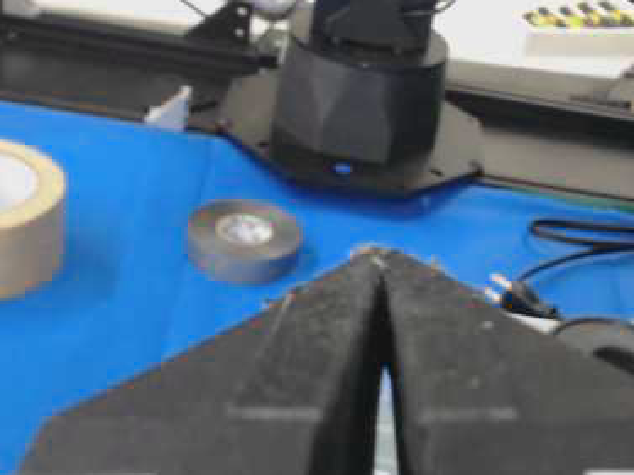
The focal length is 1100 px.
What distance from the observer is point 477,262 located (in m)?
0.705

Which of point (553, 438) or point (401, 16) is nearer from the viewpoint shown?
point (553, 438)

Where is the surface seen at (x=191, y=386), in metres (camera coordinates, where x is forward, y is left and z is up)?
(0.102, 0.011, -0.014)

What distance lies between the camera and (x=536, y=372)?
0.335ft

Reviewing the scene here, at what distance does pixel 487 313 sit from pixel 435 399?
3.6 cm

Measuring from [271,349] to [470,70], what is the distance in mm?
935

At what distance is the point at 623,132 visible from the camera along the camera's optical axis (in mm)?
893

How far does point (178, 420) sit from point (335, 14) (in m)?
0.664

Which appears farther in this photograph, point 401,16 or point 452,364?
point 401,16

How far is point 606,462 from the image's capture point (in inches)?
3.21

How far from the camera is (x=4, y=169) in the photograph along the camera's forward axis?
0.680 m

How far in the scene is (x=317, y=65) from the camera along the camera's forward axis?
755mm

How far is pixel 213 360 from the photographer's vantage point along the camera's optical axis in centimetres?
10.9

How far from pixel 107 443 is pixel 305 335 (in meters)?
0.031

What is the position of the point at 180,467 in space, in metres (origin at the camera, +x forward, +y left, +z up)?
(0.084, 0.010, -0.017)

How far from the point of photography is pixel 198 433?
0.296 ft

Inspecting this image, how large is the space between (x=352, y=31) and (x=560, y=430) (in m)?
0.670

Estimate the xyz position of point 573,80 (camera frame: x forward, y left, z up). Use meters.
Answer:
(1.048, -0.248, 0.152)

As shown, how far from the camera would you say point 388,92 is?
755mm
